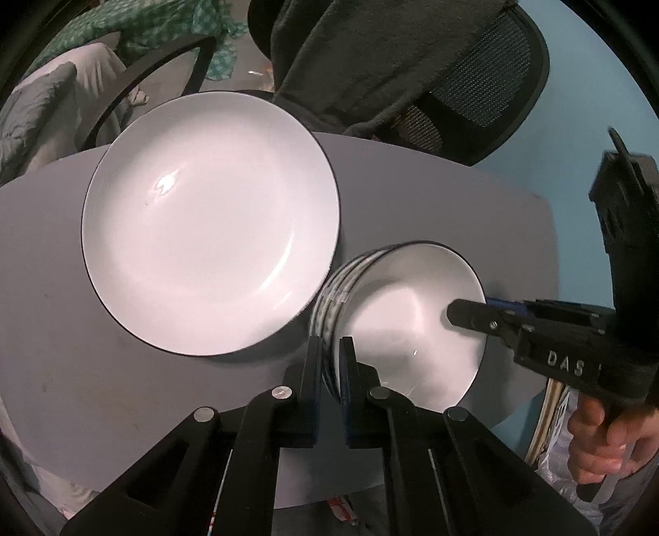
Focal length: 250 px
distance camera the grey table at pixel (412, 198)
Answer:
About 21.7 cm.
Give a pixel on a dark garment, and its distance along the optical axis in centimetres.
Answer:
(371, 62), 25.1 cm
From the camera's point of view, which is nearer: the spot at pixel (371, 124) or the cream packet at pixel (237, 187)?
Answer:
No cream packet visible.
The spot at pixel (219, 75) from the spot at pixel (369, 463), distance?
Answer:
About 124.5 cm.
